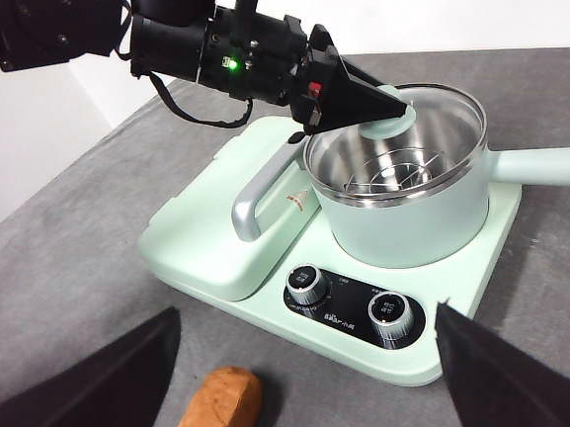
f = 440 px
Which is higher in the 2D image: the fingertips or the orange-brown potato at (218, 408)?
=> In the 2D image, the fingertips appear higher than the orange-brown potato at (218, 408).
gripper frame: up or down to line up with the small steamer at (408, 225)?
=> The gripper should go down.
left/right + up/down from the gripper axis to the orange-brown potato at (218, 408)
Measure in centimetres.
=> It's 7 cm left and 21 cm down.
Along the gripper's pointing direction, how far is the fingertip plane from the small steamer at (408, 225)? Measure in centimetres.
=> Something like 22 cm.
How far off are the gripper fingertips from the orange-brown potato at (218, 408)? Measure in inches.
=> It measures 11 in.
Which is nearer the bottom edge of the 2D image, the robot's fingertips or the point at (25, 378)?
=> The point at (25, 378) is nearer the bottom of the 2D image than the robot's fingertips.
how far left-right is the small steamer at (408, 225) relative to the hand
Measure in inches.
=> It's 3 in right.
